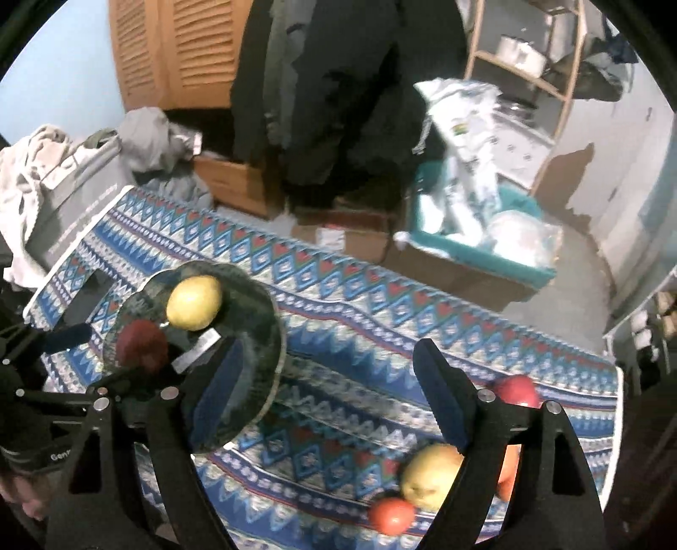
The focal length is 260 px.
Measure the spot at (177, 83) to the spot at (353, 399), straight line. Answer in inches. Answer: 37.3 in
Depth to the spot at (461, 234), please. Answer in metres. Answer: 0.477 m
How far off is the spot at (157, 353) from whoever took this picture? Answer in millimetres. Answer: 247 mm
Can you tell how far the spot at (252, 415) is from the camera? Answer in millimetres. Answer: 198 mm
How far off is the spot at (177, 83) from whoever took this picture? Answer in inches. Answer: 22.2 in
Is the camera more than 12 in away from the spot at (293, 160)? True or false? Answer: True
